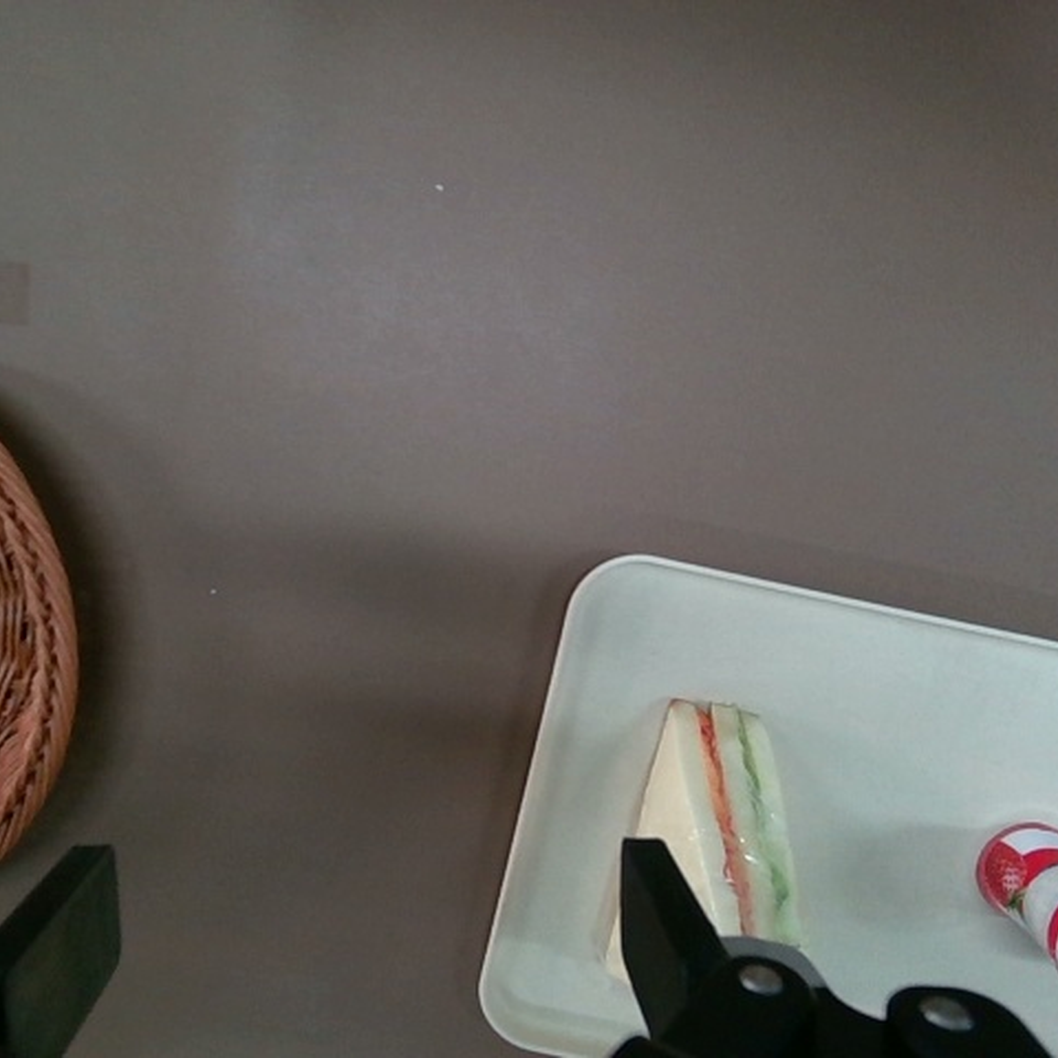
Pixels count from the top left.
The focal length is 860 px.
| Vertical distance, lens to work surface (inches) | 16 |
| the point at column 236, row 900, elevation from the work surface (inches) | 0 |
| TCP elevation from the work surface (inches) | 10 |
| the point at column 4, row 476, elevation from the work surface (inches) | 2 |
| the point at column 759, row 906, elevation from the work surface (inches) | 3 |
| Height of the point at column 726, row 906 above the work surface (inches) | 3 |
